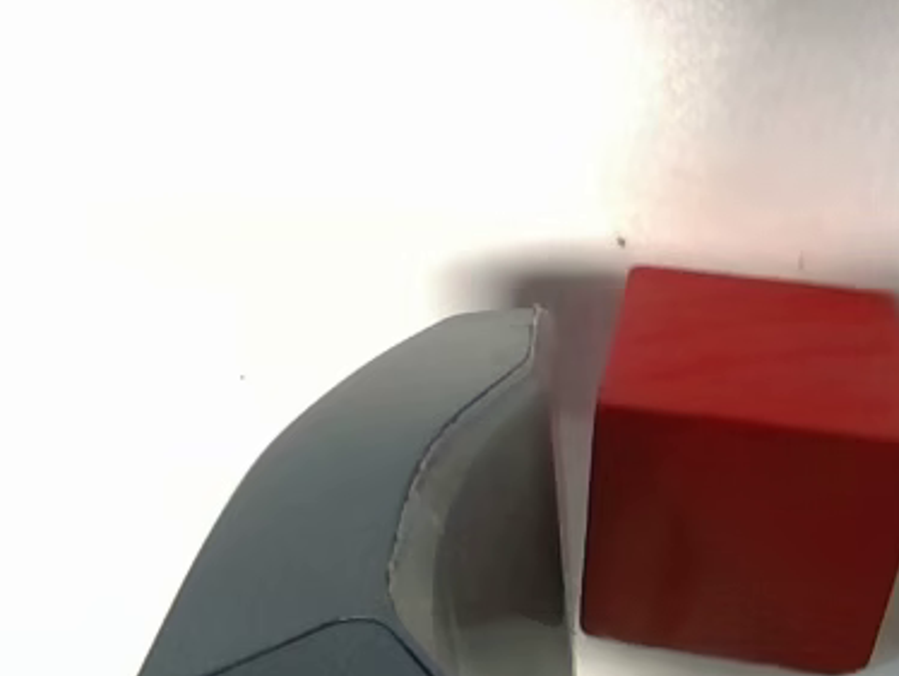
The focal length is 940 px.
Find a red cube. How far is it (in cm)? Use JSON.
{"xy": [765, 434], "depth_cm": 10.7}
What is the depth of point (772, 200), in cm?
13.4
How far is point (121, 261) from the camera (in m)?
0.161
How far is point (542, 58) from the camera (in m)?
0.129
